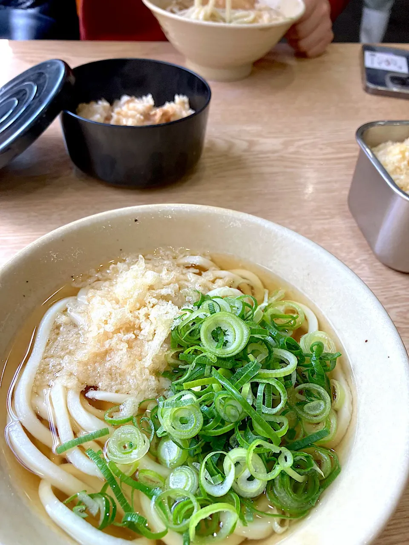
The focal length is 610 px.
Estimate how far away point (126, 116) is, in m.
0.499
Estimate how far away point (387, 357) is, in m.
0.335
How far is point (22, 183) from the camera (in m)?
0.493
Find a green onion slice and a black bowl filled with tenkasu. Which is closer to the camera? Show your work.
Green onion slice: pixel (247, 408), depth: about 32.4 cm
Black bowl filled with tenkasu: pixel (136, 141), depth: about 45.1 cm
Compare the depths: 32.4 < 45.1
Answer: green onion slice
